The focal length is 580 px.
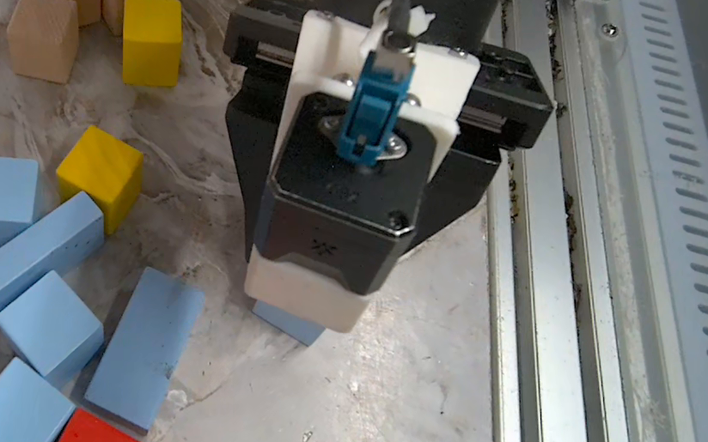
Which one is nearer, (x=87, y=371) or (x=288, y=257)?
(x=288, y=257)

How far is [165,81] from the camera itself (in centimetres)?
30.0

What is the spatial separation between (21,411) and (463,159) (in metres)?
0.170

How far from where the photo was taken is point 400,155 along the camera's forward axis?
5.19 inches

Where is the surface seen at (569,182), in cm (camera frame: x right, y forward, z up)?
(10.9, 36.9, 1.9)

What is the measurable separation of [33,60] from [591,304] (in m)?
0.301

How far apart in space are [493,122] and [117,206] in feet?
0.489

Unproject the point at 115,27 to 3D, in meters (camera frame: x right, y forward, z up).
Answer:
(-0.130, 0.302, 0.102)

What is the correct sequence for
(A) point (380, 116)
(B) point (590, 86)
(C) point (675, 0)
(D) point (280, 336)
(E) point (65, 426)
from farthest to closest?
1. (C) point (675, 0)
2. (B) point (590, 86)
3. (D) point (280, 336)
4. (E) point (65, 426)
5. (A) point (380, 116)

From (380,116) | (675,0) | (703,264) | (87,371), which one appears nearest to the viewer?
(380,116)

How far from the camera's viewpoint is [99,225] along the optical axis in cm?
23.2

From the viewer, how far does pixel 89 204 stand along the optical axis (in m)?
0.227

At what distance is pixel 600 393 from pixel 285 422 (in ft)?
0.485

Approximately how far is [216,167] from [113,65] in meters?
0.082

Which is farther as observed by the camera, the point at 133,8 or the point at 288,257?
the point at 133,8

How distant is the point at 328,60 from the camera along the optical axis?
146 mm

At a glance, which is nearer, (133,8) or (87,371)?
(87,371)

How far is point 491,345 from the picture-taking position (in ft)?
0.982

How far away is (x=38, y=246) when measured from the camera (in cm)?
21.0

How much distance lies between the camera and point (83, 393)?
0.217 m

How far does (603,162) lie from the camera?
14.92 inches

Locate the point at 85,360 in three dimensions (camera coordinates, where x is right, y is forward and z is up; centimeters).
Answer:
(-10.8, 21.7, -5.4)

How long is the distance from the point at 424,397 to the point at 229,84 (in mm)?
178
